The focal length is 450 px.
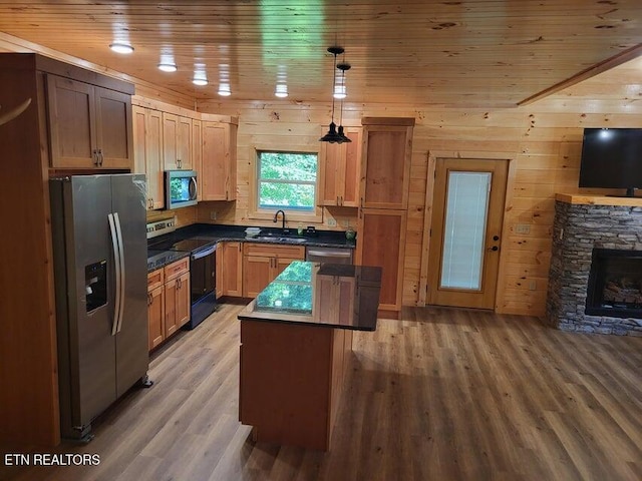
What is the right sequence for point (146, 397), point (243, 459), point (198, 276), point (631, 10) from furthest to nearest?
point (198, 276) → point (146, 397) → point (243, 459) → point (631, 10)

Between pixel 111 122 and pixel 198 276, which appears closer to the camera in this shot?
pixel 111 122

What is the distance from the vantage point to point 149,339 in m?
4.02

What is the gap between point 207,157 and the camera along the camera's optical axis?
562 centimetres

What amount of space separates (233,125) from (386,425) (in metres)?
4.21

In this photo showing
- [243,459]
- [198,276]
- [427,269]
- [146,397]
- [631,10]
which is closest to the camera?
[631,10]

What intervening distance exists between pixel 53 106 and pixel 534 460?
3.64 meters

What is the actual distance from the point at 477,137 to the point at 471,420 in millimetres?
3580

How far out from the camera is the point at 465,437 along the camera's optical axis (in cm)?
307

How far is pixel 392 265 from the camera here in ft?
17.4

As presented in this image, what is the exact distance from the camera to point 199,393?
11.6 feet

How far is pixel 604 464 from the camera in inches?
111

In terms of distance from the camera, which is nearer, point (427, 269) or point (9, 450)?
point (9, 450)

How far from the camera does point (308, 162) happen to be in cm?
603

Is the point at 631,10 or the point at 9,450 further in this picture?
the point at 9,450

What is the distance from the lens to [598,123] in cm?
532

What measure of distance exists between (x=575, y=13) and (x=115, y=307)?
3246 mm

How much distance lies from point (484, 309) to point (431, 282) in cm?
77

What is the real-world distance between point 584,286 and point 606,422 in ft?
7.36

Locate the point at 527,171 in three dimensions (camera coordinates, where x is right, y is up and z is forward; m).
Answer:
(2.56, 0.85, 5.55)

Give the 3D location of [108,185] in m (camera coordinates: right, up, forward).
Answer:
(-1.40, 0.36, 2.96)

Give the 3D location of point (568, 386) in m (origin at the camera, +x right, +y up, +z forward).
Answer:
(2.15, -1.27, 3.88)

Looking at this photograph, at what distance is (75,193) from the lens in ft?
8.68
